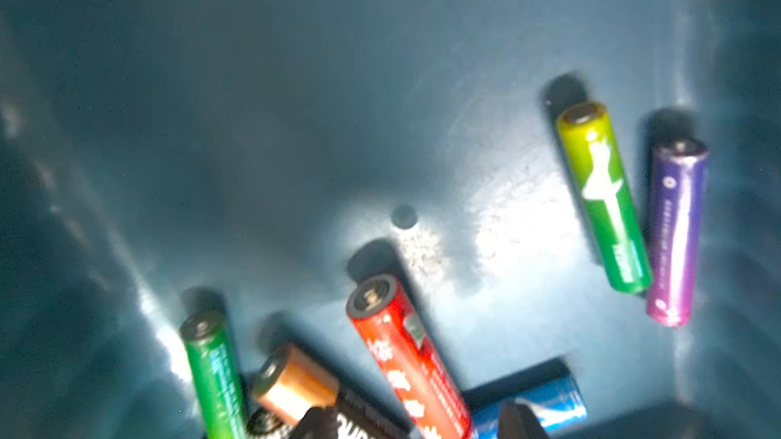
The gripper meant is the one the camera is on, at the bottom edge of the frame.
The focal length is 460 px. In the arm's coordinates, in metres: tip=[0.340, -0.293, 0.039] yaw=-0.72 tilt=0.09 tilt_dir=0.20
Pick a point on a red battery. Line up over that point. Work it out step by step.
Red battery: at (381, 311)
Spot straight below the gripper: (421, 372)
Error right in the image ≈ -0.009 m
Error up in the image ≈ 0.016 m
Image right, in the arm's axes = (cos(yaw), sin(yaw)) = (cos(-0.72), sin(-0.72)) = (0.752, -0.659)
Image up, in the arm's axes = (-sin(yaw), cos(yaw)) = (0.659, 0.752)
Move = error right × image right + error up × image up = -0.009 × (0.752, -0.659) + 0.016 × (0.659, 0.752) = (0.004, 0.018) m
Target = tip + move = (0.340, -0.293) + (0.004, 0.018) = (0.344, -0.275) m
Length of the move = √(0.004² + 0.018²) = 0.018 m
Lined up before the move (within 0.02 m)? 0.018 < 0.02, so yes
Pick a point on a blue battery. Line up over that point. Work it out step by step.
Blue battery: at (554, 399)
Spot straight below the gripper: (421, 372)
Error right in the image ≈ 0.036 m
Error up in the image ≈ -0.018 m
Image right, in the arm's axes = (cos(yaw), sin(yaw)) = (cos(-0.72), sin(-0.72)) = (0.752, -0.659)
Image up, in the arm's axes = (-sin(yaw), cos(yaw)) = (0.659, 0.752)
Move = error right × image right + error up × image up = 0.036 × (0.752, -0.659) + (-0.018) × (0.659, 0.752) = (0.015, -0.037) m
Target = tip + move = (0.340, -0.293) + (0.015, -0.037) = (0.355, -0.330) m
Length of the move = √(0.015² + (-0.037)²) = 0.040 m
Lined up before the move (within 0.02 m)? 0.040 ≥ 0.02, so no
